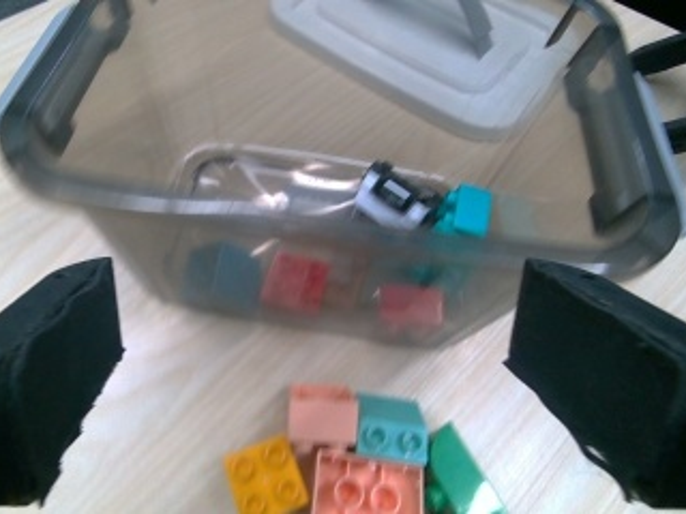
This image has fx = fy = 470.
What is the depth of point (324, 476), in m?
0.212
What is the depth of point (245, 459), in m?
0.212
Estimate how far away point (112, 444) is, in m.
0.236
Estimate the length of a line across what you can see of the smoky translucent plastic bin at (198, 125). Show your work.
Physical size: about 22.9 cm
Opposite edges: (11, 172), (669, 172)
Size in pixels = 669 - 11 = 658 px
